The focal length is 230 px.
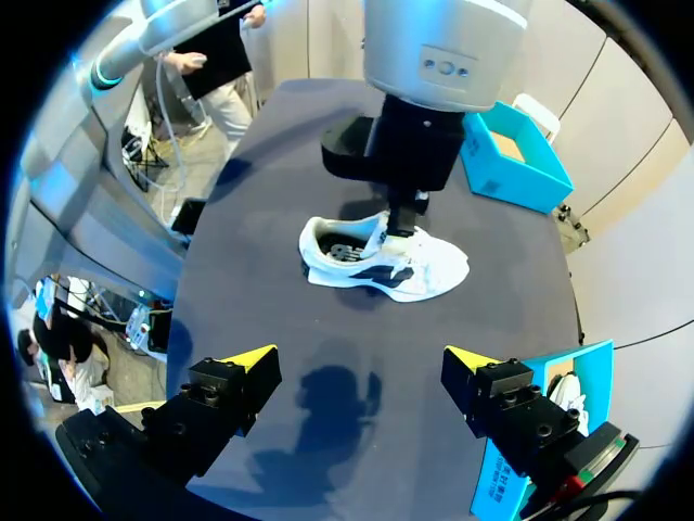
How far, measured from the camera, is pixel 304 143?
52.3 cm

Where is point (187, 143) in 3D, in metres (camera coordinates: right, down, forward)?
(-1.792, -1.262, 1.564)

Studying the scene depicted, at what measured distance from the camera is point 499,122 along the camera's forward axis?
595mm

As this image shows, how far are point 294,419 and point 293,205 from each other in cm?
40.7

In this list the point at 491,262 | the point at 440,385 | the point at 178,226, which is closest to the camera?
the point at 440,385

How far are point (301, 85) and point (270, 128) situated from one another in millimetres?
336

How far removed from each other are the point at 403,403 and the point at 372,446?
96mm

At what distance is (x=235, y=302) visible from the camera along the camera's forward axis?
367 millimetres

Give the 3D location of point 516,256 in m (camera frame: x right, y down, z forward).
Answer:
(0.367, -0.024, 0.452)

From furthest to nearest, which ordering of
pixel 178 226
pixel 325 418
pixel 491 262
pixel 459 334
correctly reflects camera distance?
pixel 178 226 → pixel 491 262 → pixel 459 334 → pixel 325 418

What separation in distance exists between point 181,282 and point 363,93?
81.5 centimetres

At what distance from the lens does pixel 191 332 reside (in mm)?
334

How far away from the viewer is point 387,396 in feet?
1.092

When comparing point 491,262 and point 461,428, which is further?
point 491,262

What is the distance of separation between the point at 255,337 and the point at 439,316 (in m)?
0.328

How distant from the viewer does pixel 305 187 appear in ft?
1.537

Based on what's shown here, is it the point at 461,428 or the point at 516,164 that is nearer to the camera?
the point at 461,428

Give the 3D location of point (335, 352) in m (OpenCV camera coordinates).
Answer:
(-0.043, 0.139, 0.354)

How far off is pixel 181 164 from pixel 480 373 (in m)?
2.246

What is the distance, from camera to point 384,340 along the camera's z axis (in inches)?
14.48

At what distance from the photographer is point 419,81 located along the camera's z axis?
0.089 metres

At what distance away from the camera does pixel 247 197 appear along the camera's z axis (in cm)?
45.0

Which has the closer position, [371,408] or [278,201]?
[371,408]
